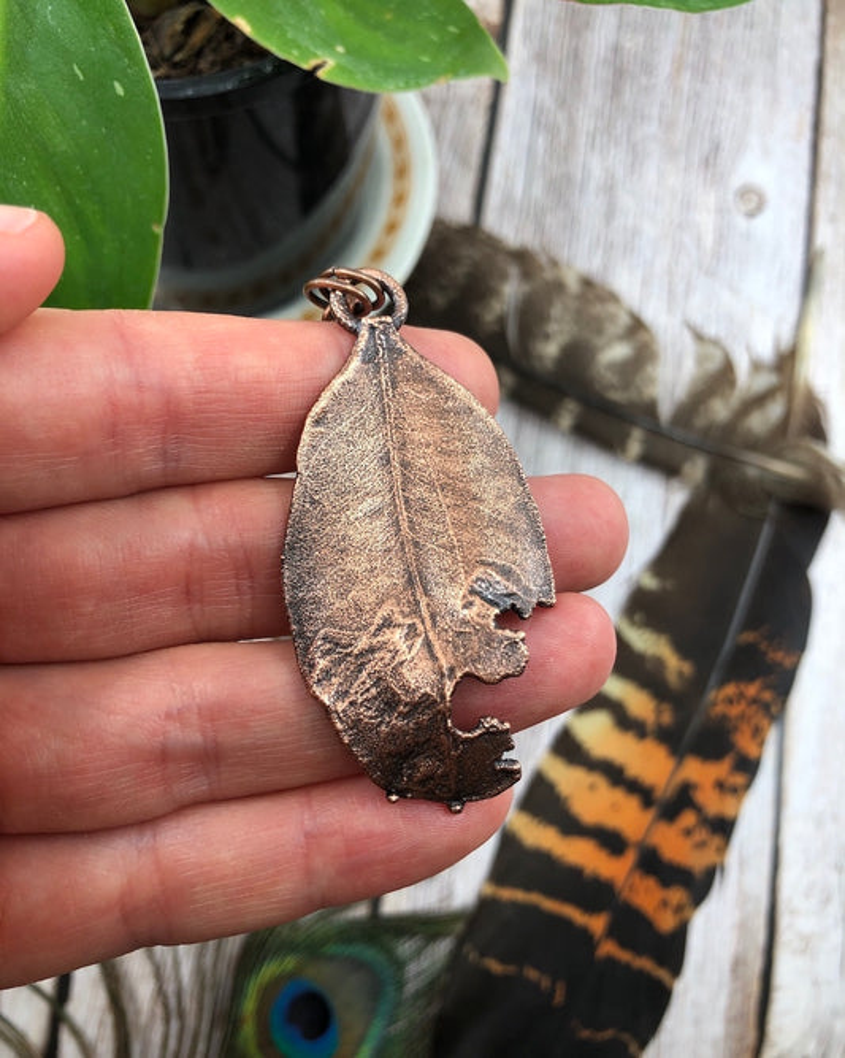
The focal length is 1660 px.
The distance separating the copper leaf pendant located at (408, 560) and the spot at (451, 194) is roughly 7.6cm.
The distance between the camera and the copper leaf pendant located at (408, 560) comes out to 16.7cm.
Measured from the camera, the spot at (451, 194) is 22.5cm away.
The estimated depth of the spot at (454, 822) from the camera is 16.6cm.
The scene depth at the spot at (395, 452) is 17.0cm.
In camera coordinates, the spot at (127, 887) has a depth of 16.4cm.
